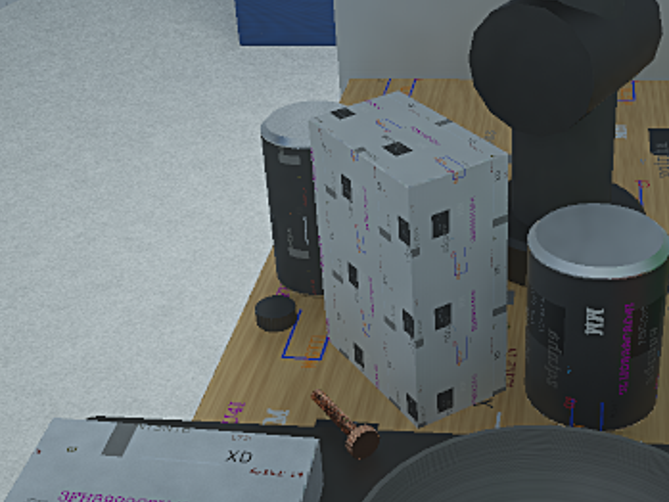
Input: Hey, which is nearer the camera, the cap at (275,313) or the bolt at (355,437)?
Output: the bolt
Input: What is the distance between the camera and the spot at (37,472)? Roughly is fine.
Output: 580 mm
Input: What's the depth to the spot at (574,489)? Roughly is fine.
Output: 552 mm
